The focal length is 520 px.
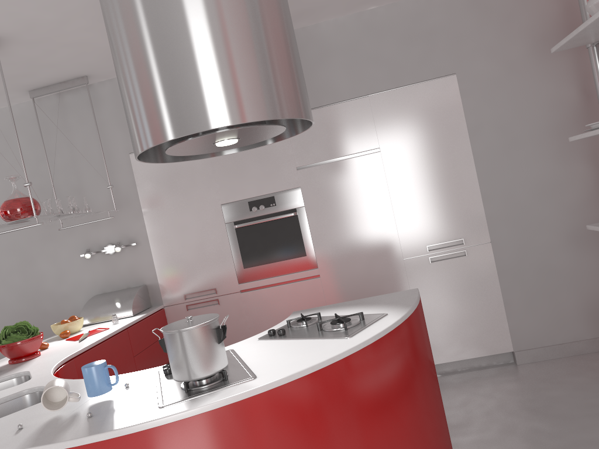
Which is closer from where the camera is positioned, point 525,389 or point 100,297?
point 525,389

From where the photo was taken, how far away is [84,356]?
9.13 ft

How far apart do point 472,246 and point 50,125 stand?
3.22 metres

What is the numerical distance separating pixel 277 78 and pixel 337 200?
2.08m

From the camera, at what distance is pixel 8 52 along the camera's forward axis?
9.81ft

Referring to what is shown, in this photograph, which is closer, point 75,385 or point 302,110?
point 302,110

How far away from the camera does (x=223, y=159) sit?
3.75 meters

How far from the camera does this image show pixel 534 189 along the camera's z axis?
3.49 metres

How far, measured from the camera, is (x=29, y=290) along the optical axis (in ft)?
13.2

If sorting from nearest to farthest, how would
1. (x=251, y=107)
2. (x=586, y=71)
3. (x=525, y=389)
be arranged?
(x=251, y=107) → (x=525, y=389) → (x=586, y=71)

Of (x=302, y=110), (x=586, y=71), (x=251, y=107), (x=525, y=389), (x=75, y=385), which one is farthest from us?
(x=586, y=71)

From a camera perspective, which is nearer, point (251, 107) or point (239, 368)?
point (251, 107)

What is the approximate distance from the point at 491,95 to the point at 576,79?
1.79 ft

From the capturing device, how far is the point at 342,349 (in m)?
1.70

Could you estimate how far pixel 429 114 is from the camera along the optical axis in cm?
355

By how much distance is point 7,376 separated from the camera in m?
2.48

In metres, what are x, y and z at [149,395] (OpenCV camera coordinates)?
(-0.48, 0.55, 1.66)

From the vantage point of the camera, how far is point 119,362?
3.12m

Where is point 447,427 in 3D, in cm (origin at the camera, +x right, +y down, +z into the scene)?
(65, 90, 230)

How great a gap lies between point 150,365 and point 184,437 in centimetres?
218

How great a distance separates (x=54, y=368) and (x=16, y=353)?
0.44 metres

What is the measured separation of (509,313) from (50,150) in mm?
3541

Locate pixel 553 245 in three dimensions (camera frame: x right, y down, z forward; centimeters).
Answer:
(171, 14, 349)
